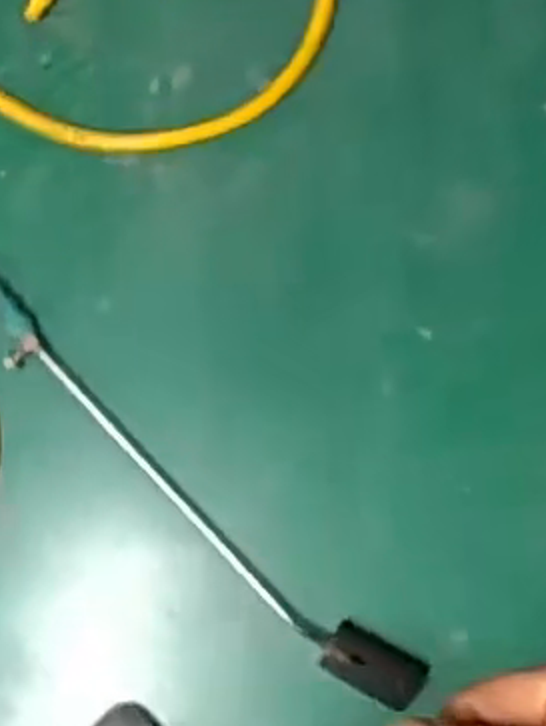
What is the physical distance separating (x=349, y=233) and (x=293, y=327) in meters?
0.122

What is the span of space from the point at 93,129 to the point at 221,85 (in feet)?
0.492

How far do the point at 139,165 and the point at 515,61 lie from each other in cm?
42.5

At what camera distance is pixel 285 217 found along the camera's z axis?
1.301 meters

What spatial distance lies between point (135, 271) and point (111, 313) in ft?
0.171

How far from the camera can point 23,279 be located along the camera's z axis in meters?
1.250

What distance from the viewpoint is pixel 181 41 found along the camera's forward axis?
1.312 meters

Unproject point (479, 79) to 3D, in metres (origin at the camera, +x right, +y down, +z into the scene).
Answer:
(0.223, -0.310, 1.316)

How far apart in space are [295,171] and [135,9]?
0.255 metres

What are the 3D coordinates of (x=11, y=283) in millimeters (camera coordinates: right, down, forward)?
(-282, -86, 1248)

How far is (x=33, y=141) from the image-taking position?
1275mm

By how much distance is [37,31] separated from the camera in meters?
1.303

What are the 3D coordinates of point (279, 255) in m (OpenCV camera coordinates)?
(0.005, -0.118, 1.294)

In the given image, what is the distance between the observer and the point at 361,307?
1.292 meters

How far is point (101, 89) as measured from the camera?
4.288ft

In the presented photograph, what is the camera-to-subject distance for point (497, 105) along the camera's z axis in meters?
1.321

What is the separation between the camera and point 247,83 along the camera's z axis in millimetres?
1313
